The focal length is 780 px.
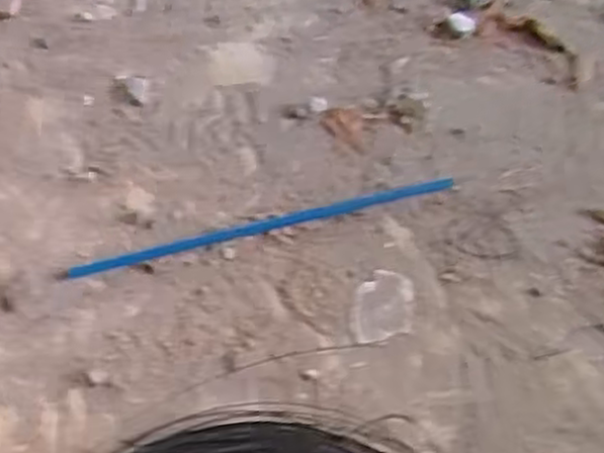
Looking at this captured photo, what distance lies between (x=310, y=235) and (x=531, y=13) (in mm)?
304

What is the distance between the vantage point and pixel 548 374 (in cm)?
46.3

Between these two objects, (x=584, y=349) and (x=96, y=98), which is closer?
(x=584, y=349)

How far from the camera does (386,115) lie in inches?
23.13

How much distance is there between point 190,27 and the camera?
2.154 ft

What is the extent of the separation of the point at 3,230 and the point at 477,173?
327 mm

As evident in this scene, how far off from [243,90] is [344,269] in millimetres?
184

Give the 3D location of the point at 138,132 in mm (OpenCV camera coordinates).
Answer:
(-122, -70, 579)

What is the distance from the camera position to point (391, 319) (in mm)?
483

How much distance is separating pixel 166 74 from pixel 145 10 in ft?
0.279

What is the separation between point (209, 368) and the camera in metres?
0.458

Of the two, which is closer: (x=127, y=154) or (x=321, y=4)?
(x=127, y=154)

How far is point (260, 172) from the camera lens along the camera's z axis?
0.553 metres

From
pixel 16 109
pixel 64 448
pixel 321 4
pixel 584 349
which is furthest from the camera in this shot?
pixel 321 4

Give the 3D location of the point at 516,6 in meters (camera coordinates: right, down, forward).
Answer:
(0.180, -0.185, 0.670)

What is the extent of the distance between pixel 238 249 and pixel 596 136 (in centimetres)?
27.6

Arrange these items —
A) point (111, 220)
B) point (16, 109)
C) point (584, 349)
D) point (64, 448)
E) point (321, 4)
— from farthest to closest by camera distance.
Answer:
point (321, 4) > point (16, 109) > point (111, 220) > point (584, 349) > point (64, 448)

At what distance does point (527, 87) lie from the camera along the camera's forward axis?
61.6 cm

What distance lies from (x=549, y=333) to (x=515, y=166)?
132 millimetres

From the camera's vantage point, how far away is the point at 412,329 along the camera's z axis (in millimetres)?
479

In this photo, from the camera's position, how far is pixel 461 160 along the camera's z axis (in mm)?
562

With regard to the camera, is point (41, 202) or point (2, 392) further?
point (41, 202)

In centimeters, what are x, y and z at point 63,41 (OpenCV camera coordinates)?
(-19.7, -15.2, 63.7)
